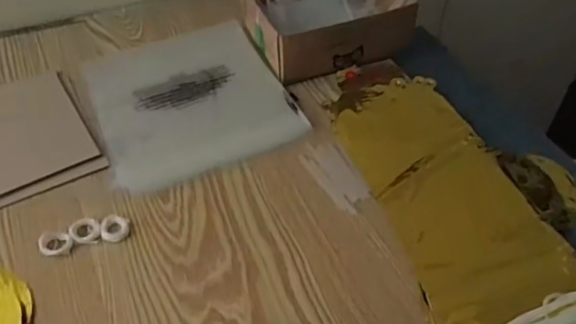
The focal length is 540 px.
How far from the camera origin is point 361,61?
25.84 inches

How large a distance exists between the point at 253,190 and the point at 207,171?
54 mm

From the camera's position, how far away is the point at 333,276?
18.61 inches

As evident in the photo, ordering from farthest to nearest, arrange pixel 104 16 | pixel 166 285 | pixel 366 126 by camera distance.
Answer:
pixel 104 16 > pixel 366 126 > pixel 166 285

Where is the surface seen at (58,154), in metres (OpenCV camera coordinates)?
(-0.243, -0.008, 0.570)

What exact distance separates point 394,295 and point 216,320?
0.495 ft

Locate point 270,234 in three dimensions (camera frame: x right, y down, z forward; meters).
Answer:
(-0.017, 0.067, 0.502)

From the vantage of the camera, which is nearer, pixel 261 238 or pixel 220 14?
pixel 261 238

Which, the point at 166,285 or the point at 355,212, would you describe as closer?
the point at 166,285

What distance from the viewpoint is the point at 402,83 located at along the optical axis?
0.64m

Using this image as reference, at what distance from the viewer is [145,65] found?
0.69 metres

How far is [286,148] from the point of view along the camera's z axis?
57.3 centimetres

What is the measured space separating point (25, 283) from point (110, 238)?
0.08 m

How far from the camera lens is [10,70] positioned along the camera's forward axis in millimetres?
666

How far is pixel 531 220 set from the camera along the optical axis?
0.52 meters

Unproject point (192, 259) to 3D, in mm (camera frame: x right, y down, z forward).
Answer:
(-86, 87, 483)

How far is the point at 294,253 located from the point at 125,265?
15.0 centimetres

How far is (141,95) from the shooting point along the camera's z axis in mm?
631

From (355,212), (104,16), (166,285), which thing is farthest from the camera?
(104,16)

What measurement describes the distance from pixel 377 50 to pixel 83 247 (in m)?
0.40

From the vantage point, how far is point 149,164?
558 mm

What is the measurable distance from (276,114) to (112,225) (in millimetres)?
211
